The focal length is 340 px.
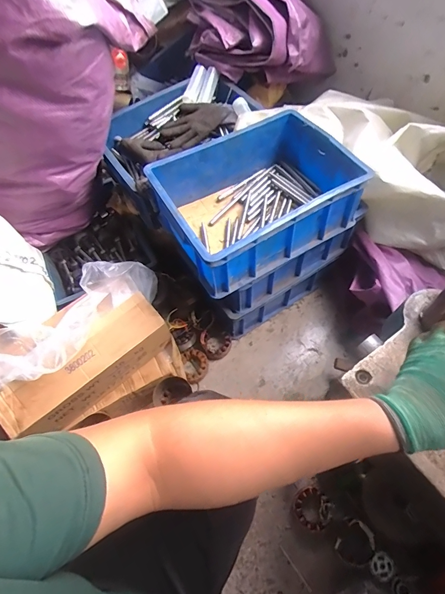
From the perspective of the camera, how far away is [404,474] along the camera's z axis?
2.165 feet

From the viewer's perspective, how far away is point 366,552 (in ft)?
2.254

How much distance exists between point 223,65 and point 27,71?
0.560 metres

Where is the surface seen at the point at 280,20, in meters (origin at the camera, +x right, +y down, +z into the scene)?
(0.137, -0.651, 0.821)

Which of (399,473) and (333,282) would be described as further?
(333,282)

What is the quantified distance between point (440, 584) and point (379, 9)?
1326 millimetres

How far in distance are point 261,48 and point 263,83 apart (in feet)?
0.509

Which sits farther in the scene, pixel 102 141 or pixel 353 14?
pixel 353 14

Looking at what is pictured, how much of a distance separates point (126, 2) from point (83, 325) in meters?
0.657

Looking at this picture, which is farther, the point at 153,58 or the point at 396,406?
the point at 153,58

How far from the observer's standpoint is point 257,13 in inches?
32.56

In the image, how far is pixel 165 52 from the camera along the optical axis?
1.115m

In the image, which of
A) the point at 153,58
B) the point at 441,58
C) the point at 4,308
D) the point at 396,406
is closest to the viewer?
the point at 396,406

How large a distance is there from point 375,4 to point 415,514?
47.13 inches

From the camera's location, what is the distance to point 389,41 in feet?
3.022

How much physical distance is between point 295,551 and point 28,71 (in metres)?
1.027

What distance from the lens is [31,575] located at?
9.14 inches

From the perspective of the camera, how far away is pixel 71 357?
0.689 meters

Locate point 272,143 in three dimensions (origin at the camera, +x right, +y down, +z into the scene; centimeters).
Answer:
(12.5, -37.9, 85.9)

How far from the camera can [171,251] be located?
3.104 feet

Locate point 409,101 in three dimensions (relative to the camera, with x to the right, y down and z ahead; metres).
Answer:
(0.525, -0.548, 0.960)

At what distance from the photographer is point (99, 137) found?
76.2 centimetres

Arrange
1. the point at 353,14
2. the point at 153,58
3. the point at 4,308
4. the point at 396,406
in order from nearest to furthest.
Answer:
1. the point at 396,406
2. the point at 4,308
3. the point at 353,14
4. the point at 153,58
